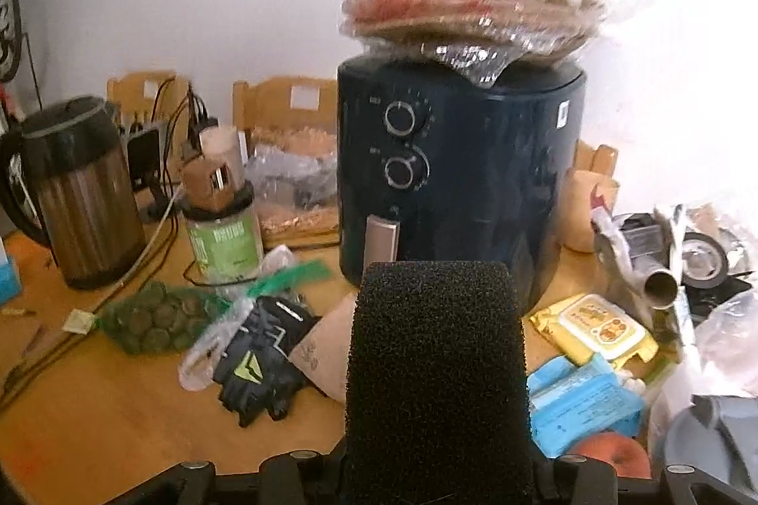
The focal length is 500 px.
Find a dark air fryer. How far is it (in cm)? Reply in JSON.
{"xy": [458, 177], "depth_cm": 44.3}
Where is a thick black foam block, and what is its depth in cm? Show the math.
Location: (438, 407)
Endpoints: (346, 416), (528, 416)
Size in the image = 528 - 346 = 182 px
Actual size ≈ 3.6 cm
Distance from the camera = focal length * actual size / size in the image = 500 * 3.6 / 182 = 9.9 cm
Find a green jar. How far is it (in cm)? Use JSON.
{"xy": [224, 243], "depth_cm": 56.5}
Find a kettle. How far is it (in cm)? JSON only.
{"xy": [82, 190], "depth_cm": 51.9}
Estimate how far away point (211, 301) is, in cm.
53.6
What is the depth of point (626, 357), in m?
0.483
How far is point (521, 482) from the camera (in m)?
0.087
